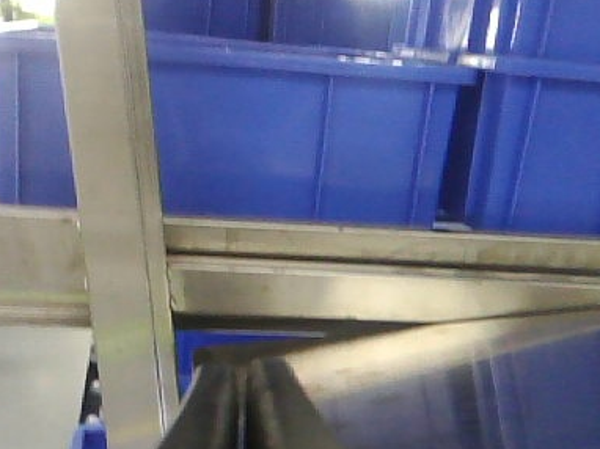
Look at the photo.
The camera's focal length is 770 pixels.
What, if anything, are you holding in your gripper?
I don't appear to be holding anything in my gripper.
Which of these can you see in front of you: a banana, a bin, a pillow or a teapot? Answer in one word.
Bin
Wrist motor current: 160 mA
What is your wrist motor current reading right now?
My wrist motor current reads 160 mA.
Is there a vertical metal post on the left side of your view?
Yes, a vertical metal post stands on the left side.
What distance is the steel post at pixel (107, 159) from the camera at (m)? Digits only.
0.581
